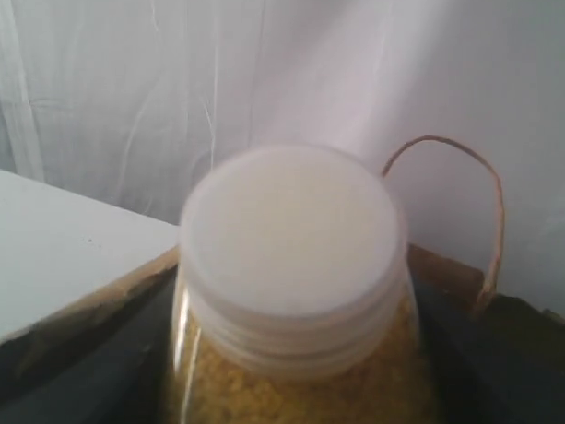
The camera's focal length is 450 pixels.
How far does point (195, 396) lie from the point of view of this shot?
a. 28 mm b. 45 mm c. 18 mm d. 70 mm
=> d
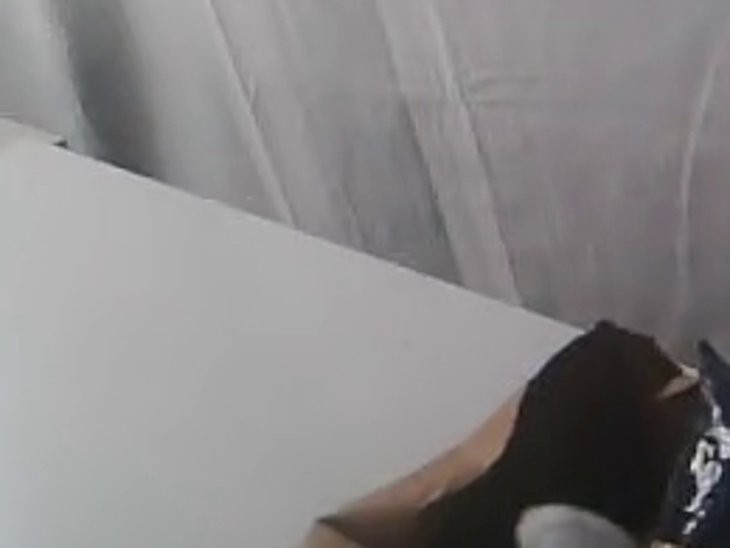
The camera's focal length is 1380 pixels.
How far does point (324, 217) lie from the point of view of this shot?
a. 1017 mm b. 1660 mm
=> a
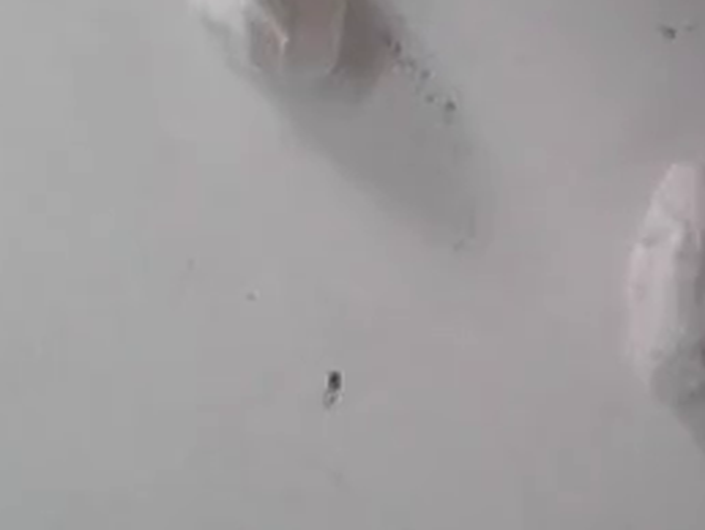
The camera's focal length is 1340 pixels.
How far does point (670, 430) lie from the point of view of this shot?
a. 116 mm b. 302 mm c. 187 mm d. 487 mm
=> c
